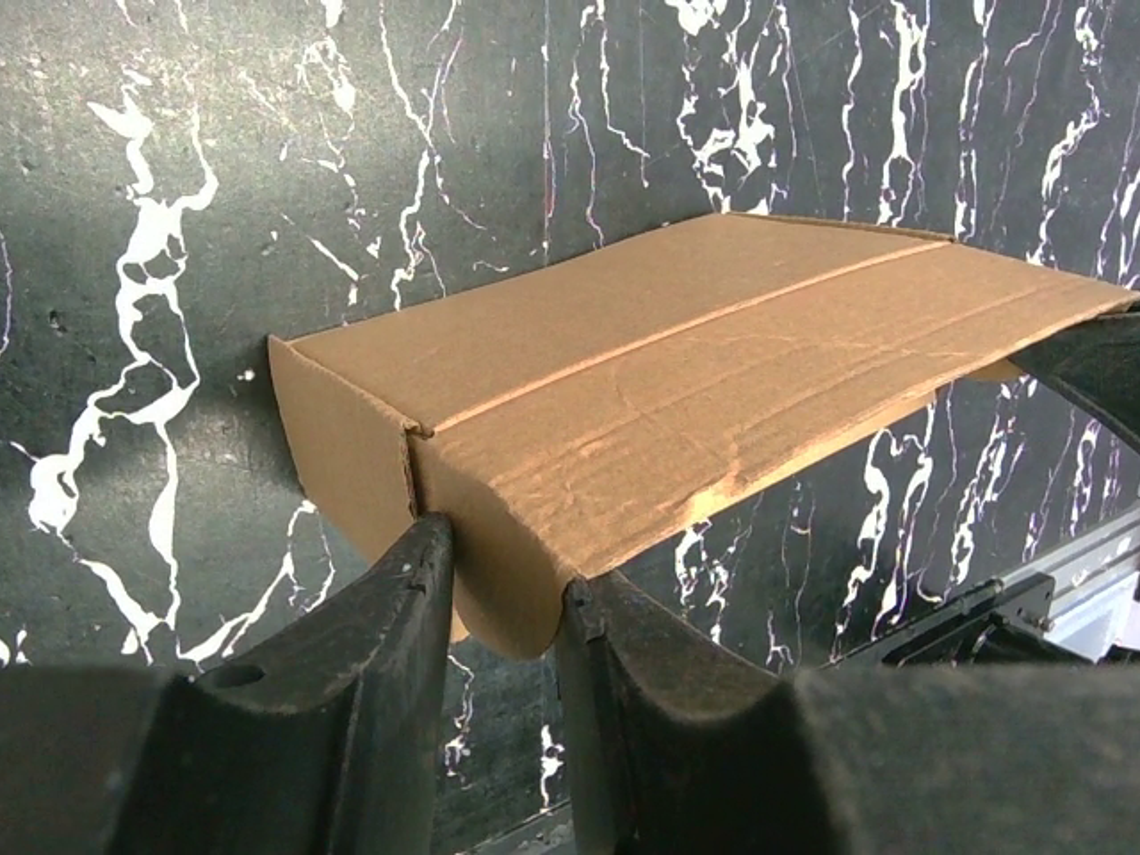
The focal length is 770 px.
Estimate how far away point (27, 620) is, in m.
0.201
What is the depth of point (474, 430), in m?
0.146
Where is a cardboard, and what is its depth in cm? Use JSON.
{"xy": [578, 401], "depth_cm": 15.2}
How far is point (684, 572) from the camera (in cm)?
34.1
